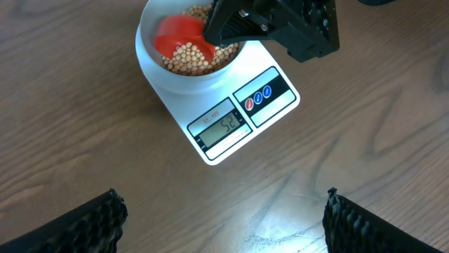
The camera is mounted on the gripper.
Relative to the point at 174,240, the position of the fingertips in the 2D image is higher.
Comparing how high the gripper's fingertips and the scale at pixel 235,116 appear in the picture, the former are lower.
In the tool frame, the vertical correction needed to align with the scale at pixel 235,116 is 2 inches down.
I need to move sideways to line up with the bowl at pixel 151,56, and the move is 3 inches left.
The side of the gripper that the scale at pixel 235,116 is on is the right.
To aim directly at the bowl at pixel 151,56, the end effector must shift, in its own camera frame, up.
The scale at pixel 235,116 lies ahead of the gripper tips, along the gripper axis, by 8 inches.
